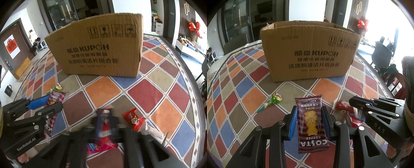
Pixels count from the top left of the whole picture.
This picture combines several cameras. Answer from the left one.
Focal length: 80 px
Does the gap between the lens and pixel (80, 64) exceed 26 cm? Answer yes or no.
No.

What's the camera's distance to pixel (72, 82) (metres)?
~0.225 m.

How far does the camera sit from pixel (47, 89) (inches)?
~9.2 in.

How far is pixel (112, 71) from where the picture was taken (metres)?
~0.190 m.

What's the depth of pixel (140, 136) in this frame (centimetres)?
~6.6 cm.

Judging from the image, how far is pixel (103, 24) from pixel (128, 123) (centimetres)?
~17.7 cm.

